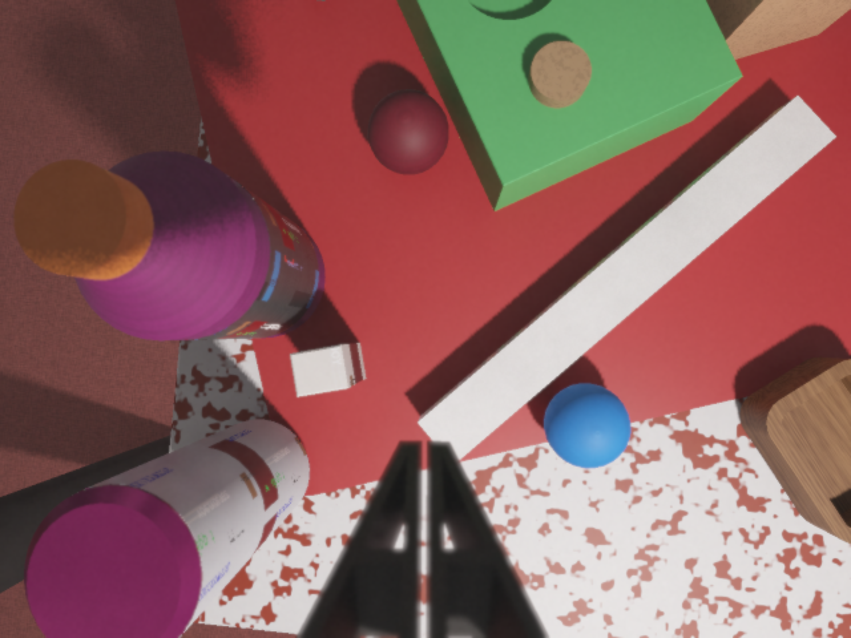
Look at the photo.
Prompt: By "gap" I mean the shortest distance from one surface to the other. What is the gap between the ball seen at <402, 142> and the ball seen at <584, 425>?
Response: ~12.6 cm

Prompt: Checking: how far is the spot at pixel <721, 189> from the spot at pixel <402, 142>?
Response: ~15.4 cm

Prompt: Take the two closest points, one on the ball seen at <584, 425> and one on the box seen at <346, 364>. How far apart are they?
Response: ~9.1 cm

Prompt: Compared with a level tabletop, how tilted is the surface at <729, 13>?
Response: ~90 degrees

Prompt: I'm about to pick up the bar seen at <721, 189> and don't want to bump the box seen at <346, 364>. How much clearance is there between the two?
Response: ~3.4 cm

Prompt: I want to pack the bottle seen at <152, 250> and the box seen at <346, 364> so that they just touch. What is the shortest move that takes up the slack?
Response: ~1.6 cm

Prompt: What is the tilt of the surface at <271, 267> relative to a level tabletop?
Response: ~90 degrees

